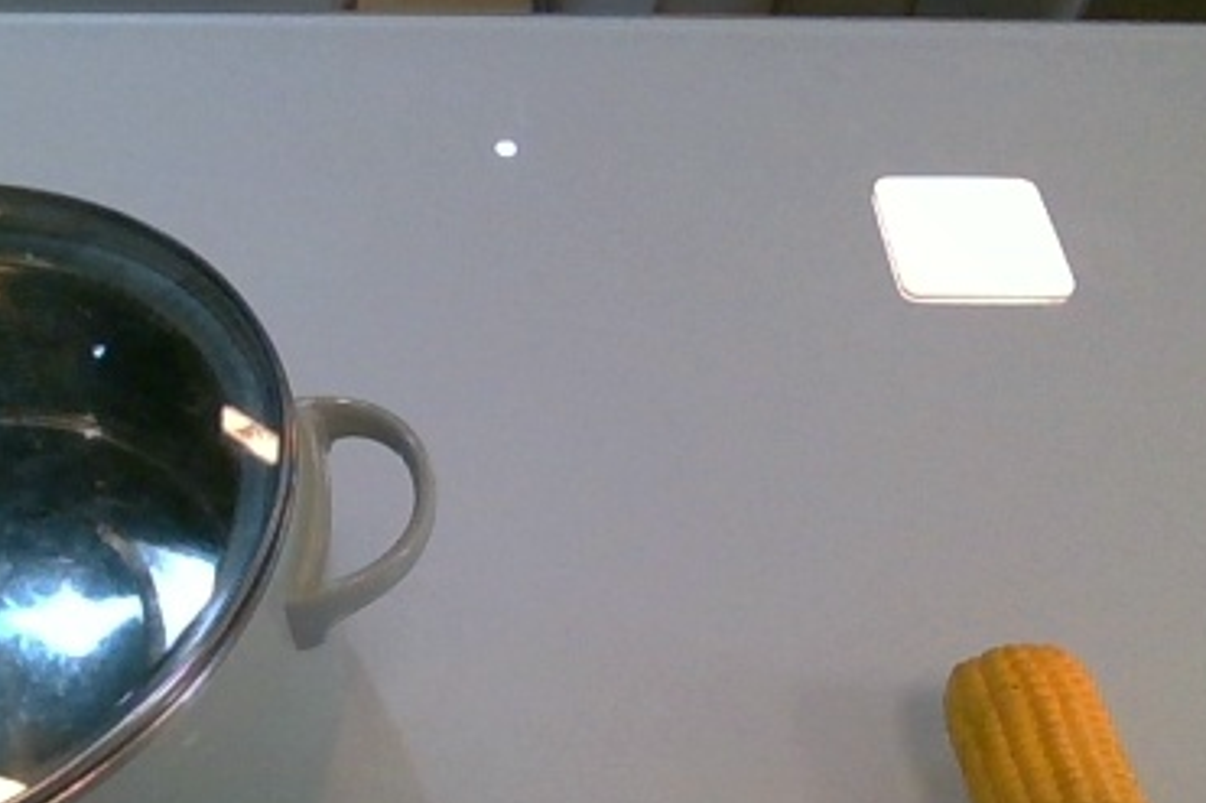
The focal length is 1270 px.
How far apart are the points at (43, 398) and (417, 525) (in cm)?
13.9
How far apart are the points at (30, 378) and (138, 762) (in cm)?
16.5
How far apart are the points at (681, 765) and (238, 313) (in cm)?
22.4
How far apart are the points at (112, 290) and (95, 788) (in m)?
0.173
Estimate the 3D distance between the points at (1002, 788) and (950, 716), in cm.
3.2
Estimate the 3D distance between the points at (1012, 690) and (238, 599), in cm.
25.4
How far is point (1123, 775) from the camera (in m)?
0.389
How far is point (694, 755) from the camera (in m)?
0.458
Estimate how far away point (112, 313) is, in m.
0.400
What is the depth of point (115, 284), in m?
0.395
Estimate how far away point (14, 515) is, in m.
0.300
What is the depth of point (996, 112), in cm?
62.6
